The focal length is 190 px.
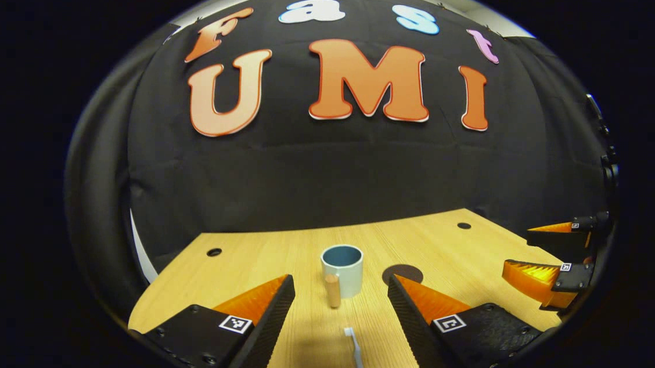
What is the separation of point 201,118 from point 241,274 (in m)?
0.543

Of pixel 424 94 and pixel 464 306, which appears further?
pixel 424 94

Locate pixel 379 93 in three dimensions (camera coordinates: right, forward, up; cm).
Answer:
(14.8, 47.8, 31.1)

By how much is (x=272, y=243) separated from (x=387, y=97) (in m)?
0.606

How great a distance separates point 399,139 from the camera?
53.5 cm

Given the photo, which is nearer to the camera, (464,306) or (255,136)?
(464,306)

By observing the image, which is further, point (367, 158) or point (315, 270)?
point (367, 158)

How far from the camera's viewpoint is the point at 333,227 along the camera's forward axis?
62.9 cm

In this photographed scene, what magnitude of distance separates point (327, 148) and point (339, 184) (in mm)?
131

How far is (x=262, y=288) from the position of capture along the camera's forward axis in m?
0.099

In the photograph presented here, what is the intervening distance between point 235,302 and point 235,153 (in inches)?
21.19

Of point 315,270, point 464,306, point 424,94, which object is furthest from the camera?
point 424,94

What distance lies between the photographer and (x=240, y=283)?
327 millimetres

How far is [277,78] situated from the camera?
45.1cm

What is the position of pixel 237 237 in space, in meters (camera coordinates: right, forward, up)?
(-0.313, 0.559, -0.199)

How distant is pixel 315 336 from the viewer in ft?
0.631

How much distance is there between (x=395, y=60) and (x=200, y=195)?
33.12 inches

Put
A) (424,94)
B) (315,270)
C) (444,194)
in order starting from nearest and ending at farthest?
(315,270), (424,94), (444,194)

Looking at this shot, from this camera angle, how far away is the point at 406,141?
21.19 inches

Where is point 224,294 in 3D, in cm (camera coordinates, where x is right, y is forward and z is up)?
(-22.8, 28.3, -25.9)

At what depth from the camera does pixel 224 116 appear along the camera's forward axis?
1.569ft

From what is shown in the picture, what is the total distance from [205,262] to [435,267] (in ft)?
1.988

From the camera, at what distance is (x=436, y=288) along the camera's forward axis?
0.264 meters
